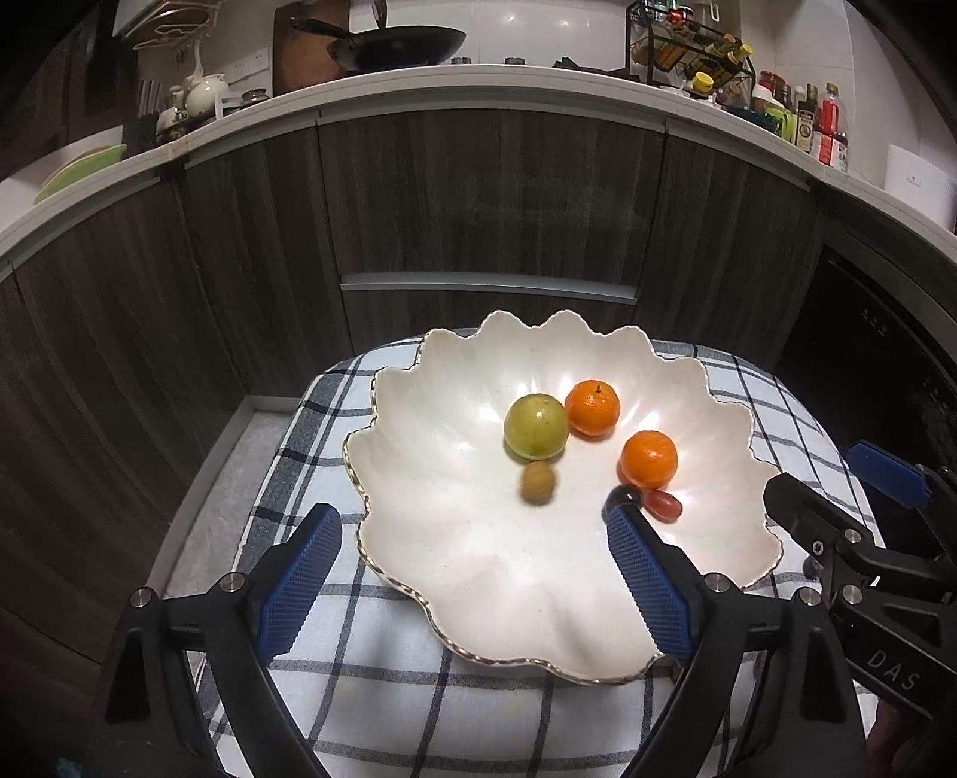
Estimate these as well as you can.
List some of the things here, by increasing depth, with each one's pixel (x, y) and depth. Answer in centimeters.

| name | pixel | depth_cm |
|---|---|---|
| white scalloped bowl | [499, 578] | 20.5 |
| small brown fruit | [538, 479] | 24.0 |
| green round fruit | [536, 427] | 25.0 |

